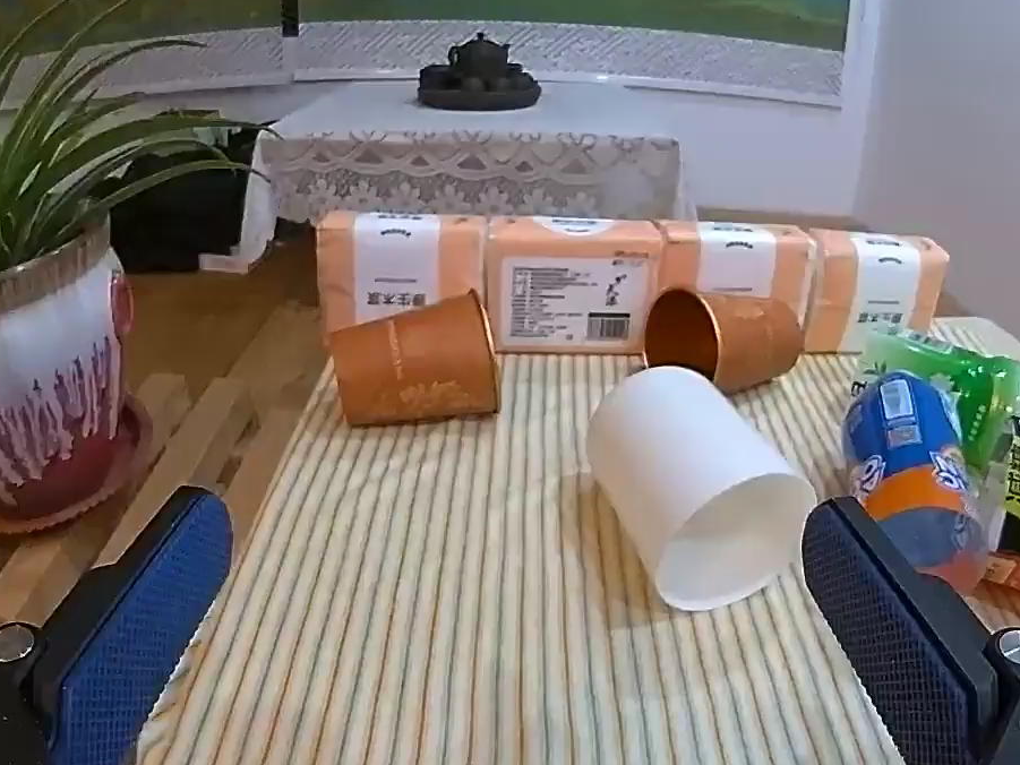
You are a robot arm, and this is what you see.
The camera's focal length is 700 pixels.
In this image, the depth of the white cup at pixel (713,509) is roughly 241 millimeters.
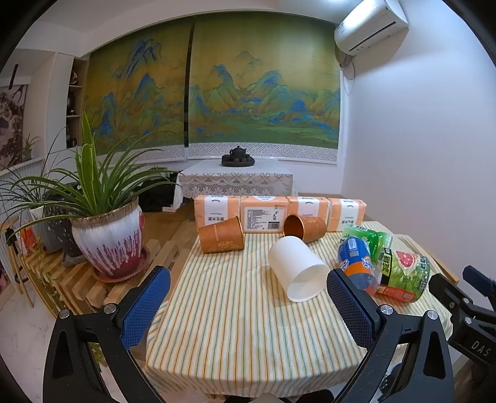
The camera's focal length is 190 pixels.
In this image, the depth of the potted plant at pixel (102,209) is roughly 272 millimeters.
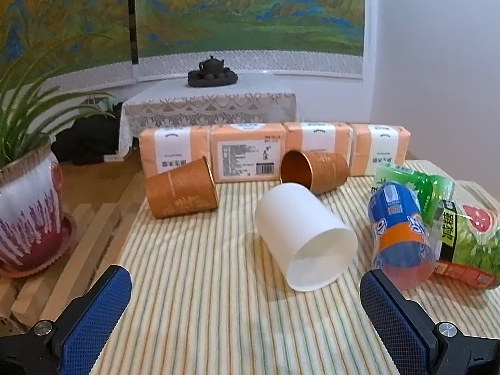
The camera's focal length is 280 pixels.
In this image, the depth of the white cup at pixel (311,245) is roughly 221 millimeters.
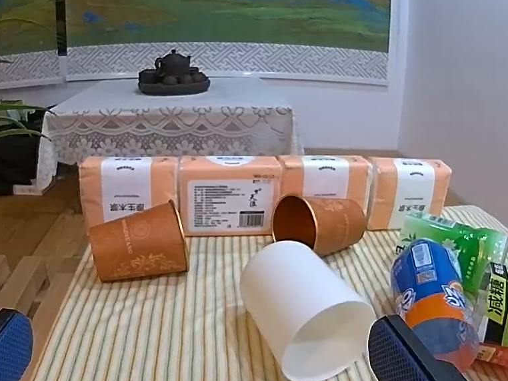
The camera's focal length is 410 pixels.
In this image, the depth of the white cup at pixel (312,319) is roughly 239 millimeters.
